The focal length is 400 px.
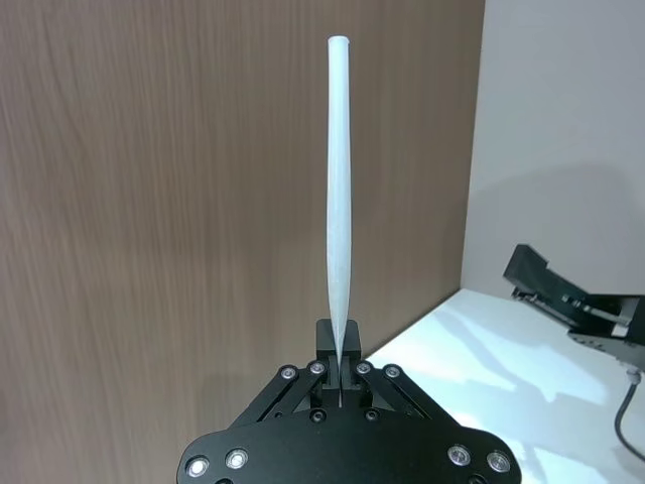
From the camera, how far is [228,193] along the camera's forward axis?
361mm

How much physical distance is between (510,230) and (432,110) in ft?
1.018

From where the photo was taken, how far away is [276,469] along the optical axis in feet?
0.358

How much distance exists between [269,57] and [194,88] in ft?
0.330

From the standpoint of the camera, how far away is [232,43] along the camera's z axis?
337 millimetres

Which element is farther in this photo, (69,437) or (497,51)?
(497,51)

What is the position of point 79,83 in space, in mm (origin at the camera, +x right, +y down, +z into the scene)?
(-156, -97, 250)

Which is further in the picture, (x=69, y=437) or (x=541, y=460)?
(x=541, y=460)

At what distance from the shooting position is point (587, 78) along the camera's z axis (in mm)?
663

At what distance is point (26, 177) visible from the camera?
0.793 feet

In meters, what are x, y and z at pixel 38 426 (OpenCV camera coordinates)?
(-0.201, 0.134, 0.278)

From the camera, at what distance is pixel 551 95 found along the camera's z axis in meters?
0.703

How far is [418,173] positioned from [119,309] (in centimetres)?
51.0

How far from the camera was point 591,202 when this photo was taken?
0.696m

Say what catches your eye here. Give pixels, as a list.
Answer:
- straw (337, 192)

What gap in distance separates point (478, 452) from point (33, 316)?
11.03 inches

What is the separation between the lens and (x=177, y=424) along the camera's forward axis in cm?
36.5

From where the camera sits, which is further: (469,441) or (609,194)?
(609,194)
